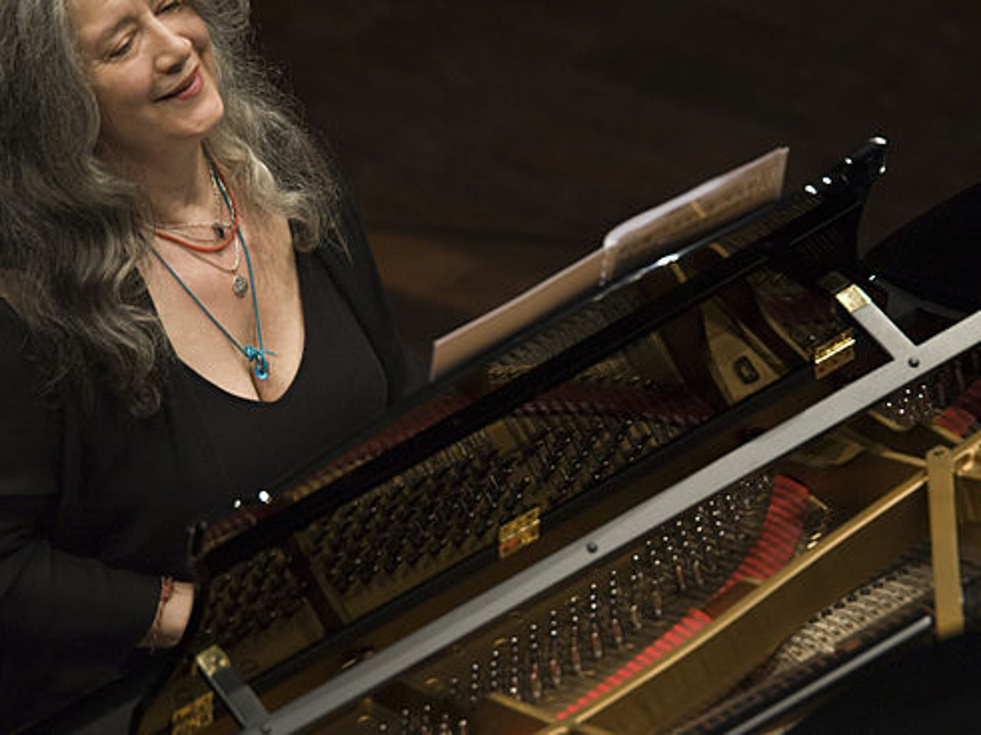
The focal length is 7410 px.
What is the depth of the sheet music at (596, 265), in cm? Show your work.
Edges: (431, 353), (786, 165)
Real span ≈ 40.8 cm
Apparent span = √((786 − 431)² + (353 − 165)²) = 402 px
Depth = focal length × real span ÷ apparent span = 7410 × 40.8 ÷ 402 = 752.1 cm
